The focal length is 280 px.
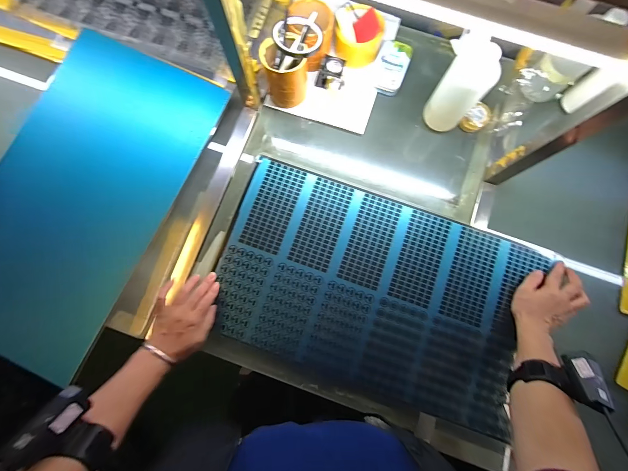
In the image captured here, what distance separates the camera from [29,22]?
597mm

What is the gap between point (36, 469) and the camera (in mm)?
289

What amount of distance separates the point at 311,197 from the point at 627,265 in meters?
0.63

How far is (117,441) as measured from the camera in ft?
1.16

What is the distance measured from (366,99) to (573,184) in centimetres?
52.7

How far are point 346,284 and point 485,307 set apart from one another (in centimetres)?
26.2

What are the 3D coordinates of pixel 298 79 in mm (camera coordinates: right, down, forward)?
(-30, -297, 539)

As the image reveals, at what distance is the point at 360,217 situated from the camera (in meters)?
0.55

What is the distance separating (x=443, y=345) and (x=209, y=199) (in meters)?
0.52

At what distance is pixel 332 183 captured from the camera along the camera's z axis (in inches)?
22.02

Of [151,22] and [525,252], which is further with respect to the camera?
[151,22]

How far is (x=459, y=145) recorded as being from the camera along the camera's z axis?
59.7 centimetres

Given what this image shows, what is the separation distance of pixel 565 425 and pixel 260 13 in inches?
34.34

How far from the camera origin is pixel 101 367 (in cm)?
50.0

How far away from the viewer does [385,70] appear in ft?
1.95

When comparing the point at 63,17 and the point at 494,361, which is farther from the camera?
the point at 63,17

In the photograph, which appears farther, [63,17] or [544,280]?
[63,17]

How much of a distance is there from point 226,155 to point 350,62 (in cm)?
32.1

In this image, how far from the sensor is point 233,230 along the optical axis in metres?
0.54

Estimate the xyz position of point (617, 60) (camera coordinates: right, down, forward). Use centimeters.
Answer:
(36.4, -21.1, 33.9)

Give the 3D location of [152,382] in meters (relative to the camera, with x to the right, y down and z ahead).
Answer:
(-0.233, 0.212, 0.409)
